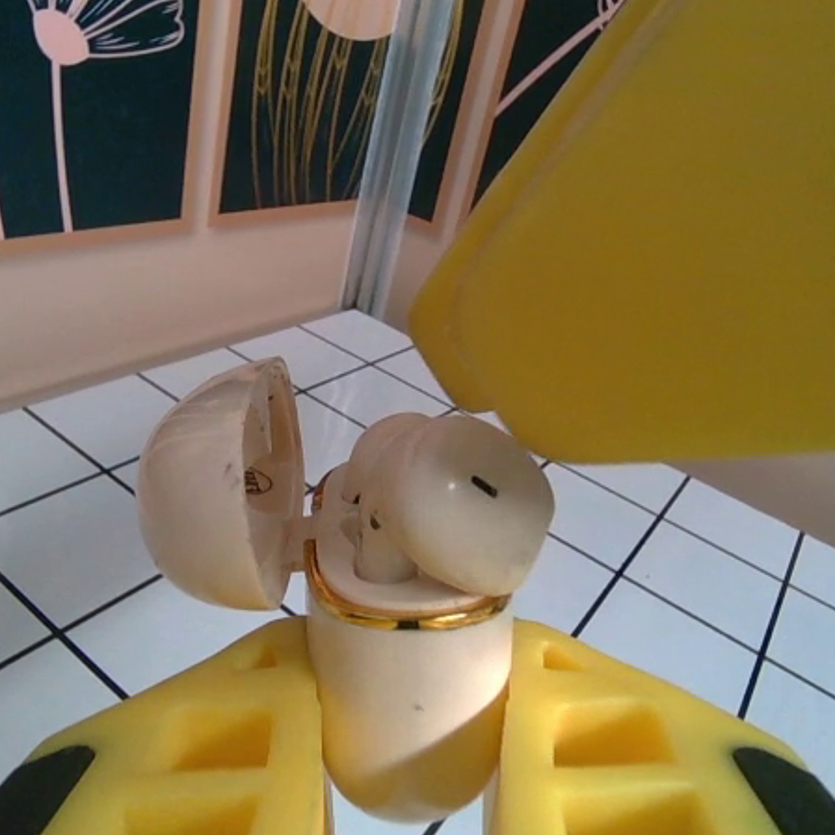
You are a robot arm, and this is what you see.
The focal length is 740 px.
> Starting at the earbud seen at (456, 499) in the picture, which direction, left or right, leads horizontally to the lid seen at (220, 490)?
left
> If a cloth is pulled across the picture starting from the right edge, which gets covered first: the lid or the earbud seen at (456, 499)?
the earbud
